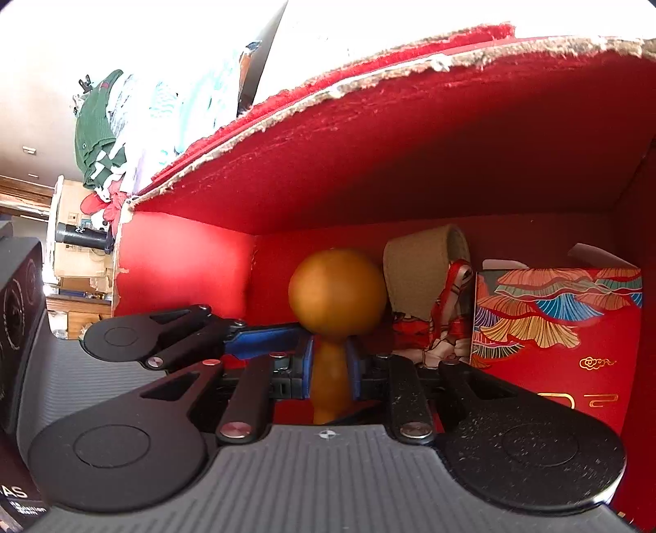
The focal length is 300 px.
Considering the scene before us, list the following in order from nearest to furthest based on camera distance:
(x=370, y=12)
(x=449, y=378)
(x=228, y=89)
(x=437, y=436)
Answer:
(x=437, y=436)
(x=449, y=378)
(x=370, y=12)
(x=228, y=89)

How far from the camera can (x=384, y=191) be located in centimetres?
12.4

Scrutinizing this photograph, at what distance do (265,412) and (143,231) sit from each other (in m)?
0.160

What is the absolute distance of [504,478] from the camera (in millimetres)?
37

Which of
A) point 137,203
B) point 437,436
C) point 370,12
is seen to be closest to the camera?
point 437,436

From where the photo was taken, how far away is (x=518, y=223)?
0.123 m

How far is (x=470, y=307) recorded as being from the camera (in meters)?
0.107

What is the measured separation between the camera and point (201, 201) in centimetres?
15.2

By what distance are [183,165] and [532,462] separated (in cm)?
14.4

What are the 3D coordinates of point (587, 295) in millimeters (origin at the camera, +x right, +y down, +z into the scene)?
(91, 10, 77)

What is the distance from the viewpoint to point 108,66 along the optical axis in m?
0.434

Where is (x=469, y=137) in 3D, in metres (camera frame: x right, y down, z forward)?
(0.039, -0.036, 0.072)

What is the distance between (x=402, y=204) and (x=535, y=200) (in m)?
0.063

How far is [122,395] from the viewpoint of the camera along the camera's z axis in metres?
0.058

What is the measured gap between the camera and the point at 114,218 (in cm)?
45.3

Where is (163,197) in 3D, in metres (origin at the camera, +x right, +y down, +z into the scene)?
(-0.086, -0.036, 0.142)

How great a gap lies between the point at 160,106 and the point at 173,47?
146 mm

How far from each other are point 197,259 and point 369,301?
133 millimetres

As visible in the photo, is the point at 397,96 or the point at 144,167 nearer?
the point at 397,96

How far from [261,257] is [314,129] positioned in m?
0.173

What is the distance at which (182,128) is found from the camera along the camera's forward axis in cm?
38.6

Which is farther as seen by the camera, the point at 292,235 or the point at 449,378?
the point at 292,235

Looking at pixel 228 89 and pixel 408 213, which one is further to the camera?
pixel 228 89
